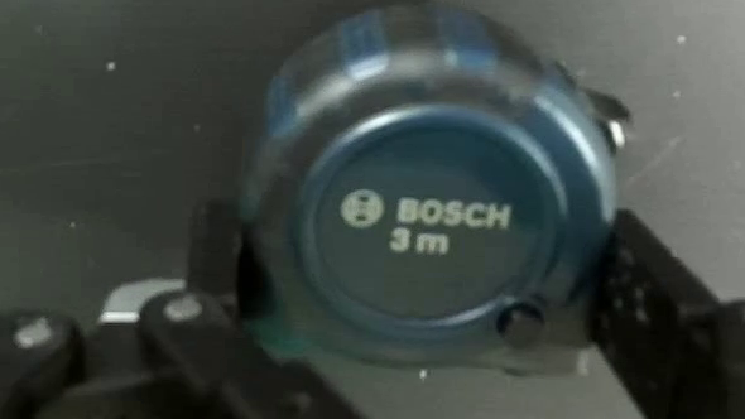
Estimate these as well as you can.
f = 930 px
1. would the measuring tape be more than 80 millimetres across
no
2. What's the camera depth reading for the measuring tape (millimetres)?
142
